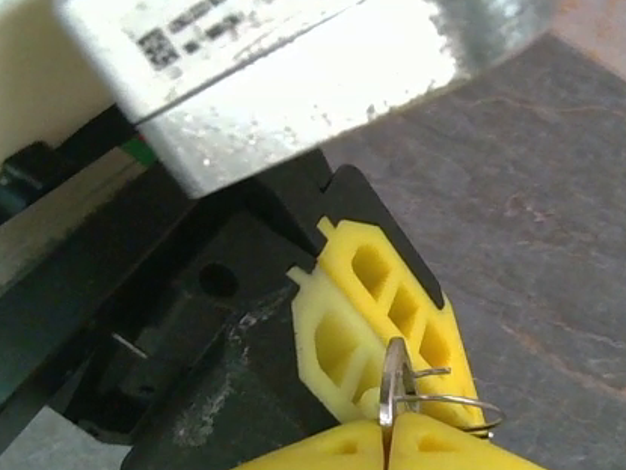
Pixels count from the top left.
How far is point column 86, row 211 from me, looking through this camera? Point column 86, row 211 sits about 82 mm away.
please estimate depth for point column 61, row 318 Roughly 72 mm.
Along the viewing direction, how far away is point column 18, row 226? Depth: 77 mm.
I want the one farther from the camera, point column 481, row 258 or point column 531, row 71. I think point column 531, row 71.
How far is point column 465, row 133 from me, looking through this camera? Roughly 564 mm from the viewpoint.
